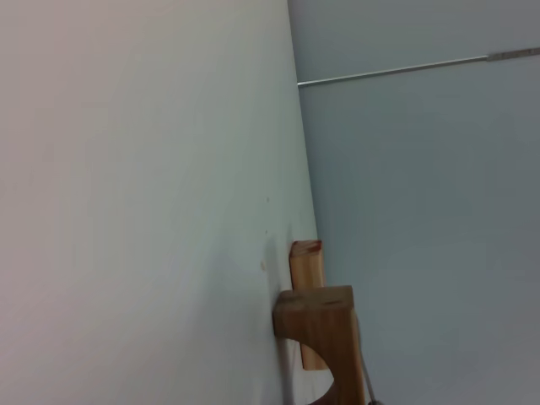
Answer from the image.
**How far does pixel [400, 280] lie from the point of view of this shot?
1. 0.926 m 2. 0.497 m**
2.

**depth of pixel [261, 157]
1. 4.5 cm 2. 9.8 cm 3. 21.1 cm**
3.

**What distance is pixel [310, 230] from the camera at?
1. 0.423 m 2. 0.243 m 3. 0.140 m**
1.

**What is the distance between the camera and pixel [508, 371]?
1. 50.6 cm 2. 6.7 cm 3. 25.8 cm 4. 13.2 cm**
1.

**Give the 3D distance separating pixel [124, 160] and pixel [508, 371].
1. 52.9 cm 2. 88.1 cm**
1.

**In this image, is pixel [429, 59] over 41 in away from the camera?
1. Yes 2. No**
2.

